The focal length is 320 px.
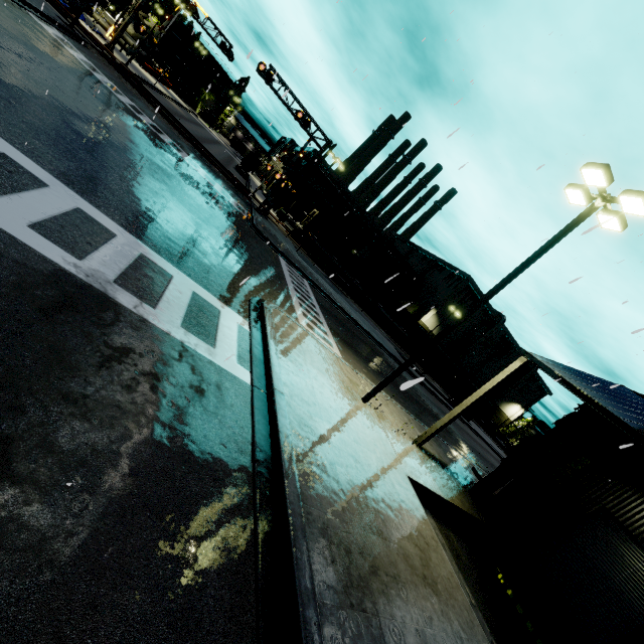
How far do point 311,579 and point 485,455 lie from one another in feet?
109

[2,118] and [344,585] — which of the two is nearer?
[344,585]

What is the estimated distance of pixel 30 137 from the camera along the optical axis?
7.30m

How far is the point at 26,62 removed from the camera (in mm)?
10727

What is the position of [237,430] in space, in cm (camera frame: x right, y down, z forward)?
(-144, 185, 551)

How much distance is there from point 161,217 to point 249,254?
228 inches

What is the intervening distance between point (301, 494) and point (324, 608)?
57.6 inches

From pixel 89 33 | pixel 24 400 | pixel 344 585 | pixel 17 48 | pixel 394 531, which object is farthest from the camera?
pixel 89 33

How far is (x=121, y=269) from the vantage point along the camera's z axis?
6.29m

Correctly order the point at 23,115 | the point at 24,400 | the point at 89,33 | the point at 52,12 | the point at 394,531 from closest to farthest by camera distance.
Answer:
1. the point at 24,400
2. the point at 394,531
3. the point at 23,115
4. the point at 52,12
5. the point at 89,33

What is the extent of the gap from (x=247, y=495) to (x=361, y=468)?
363 cm

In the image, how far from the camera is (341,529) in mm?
5277

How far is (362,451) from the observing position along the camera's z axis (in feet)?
27.1

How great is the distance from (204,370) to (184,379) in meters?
0.63

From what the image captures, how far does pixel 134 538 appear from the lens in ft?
10.3

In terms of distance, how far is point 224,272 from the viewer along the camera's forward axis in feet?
35.9

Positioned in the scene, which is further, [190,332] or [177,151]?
[177,151]

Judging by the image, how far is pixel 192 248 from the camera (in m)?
10.2

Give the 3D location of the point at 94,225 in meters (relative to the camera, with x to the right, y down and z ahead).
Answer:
(-4.72, -1.99, 6.67)

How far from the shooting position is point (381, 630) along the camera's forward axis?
4375 mm

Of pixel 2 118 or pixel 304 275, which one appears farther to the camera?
pixel 304 275

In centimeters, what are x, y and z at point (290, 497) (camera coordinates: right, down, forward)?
(-48, 264, 484)

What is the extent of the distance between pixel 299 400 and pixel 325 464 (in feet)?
5.33
